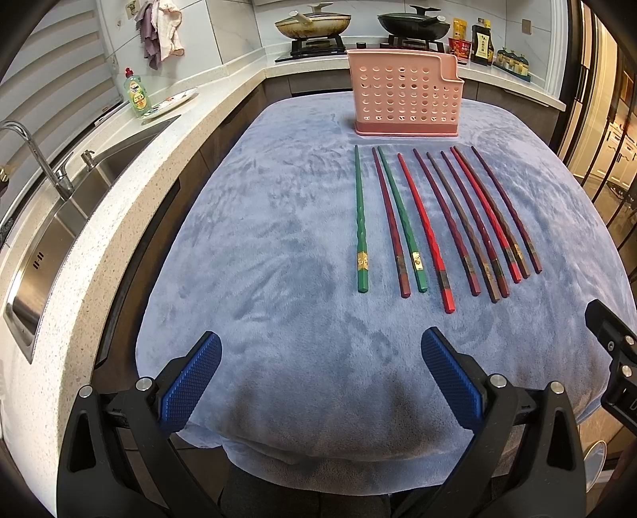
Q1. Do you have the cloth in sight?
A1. Yes.

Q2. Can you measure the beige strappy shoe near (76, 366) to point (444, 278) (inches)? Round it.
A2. This image doesn't seem to have a beige strappy shoe in it.

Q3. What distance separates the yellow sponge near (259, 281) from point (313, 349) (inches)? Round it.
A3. This photo doesn't show any yellow sponge.

